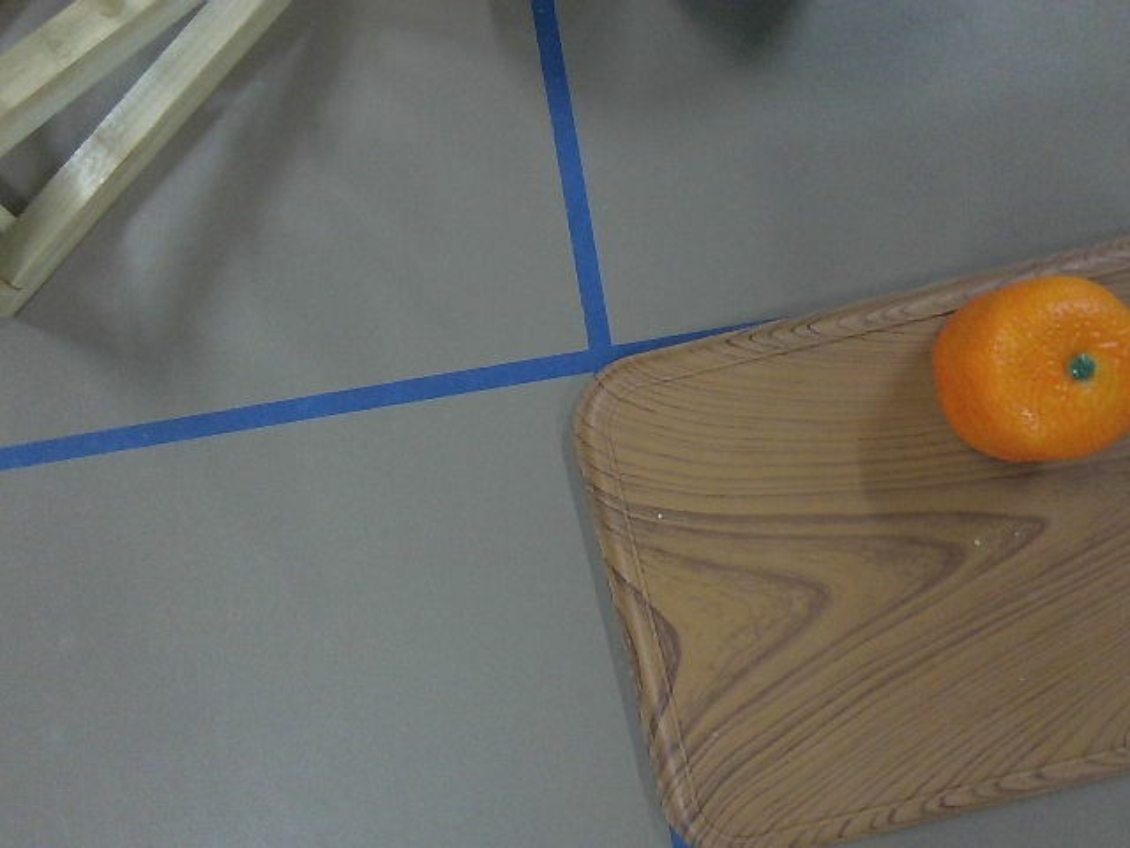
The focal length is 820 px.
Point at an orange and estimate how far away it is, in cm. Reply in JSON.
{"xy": [1033, 354], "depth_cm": 29.0}
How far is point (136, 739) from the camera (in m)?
0.350
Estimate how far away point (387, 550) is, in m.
0.351
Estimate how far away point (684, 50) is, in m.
0.356
